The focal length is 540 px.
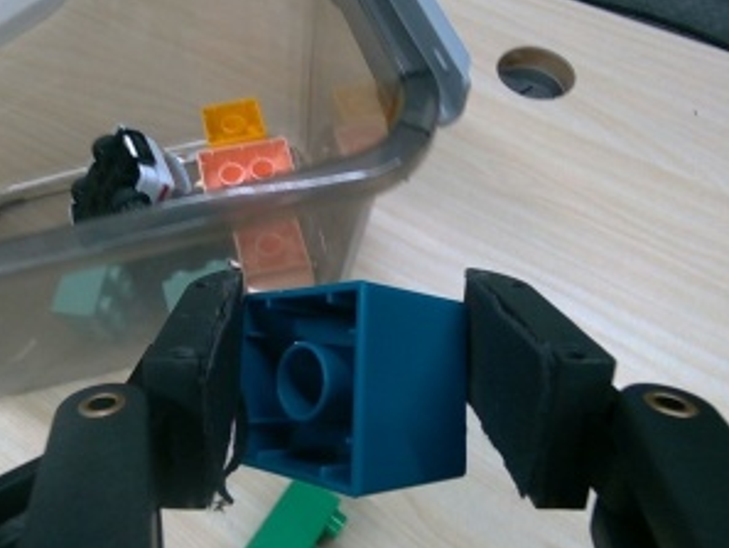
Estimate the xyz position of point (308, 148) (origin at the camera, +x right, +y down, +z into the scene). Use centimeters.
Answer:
(-3.2, -7.1, 30.1)

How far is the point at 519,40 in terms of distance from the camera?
1.224 feet

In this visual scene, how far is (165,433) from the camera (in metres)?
0.07

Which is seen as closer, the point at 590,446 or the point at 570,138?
the point at 590,446

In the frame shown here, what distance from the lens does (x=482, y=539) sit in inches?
8.80

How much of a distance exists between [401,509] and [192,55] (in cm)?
30.3

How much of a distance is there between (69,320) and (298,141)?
173mm

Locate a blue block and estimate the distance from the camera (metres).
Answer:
[354,387], 0.084 metres

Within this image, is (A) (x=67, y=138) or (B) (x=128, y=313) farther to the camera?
(A) (x=67, y=138)

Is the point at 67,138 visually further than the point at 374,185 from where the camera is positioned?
Yes

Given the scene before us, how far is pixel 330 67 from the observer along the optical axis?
0.761 feet

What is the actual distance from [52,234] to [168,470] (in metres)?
0.09

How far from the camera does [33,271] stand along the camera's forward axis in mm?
126

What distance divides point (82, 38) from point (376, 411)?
0.38 meters

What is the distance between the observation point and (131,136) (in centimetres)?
23.6

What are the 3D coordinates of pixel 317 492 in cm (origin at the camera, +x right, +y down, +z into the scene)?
(-1.8, 8.1, 19.7)

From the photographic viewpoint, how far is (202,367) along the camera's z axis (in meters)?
0.07

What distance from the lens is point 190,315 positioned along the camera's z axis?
0.266ft
